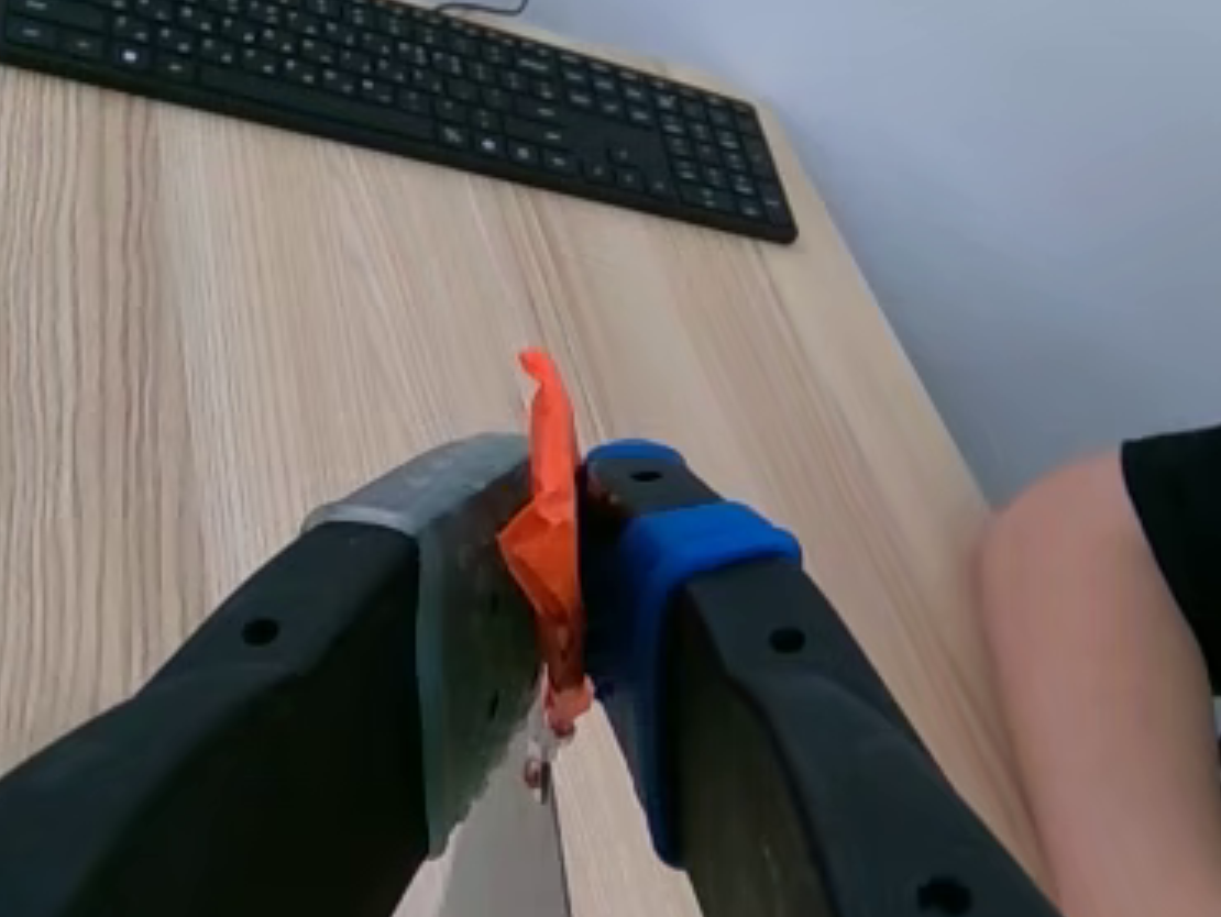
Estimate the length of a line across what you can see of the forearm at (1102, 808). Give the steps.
Actual size ≈ 7.4 cm
Endpoints: (1038, 827), (1219, 775)
Apparent size = √((1219 − 1038)² + (827 − 775)²) = 188 px
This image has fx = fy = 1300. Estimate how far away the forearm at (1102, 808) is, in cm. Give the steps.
Distance = focal length × actual size / apparent size = 1300 × 7.4 / 188 = 51.2 cm
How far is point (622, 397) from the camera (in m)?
0.587
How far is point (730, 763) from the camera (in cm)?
8.8
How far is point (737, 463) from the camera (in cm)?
59.5
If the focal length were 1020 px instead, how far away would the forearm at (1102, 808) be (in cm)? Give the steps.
Distance = focal length × actual size / apparent size = 1020 × 7.4 / 188 = 40.1 cm
